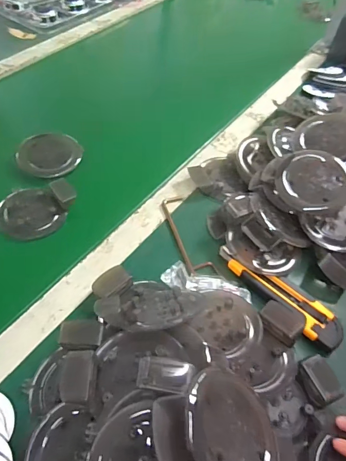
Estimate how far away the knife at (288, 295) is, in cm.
39.7
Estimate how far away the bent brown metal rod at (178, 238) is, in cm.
45.1
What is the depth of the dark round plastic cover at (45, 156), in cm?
52.4
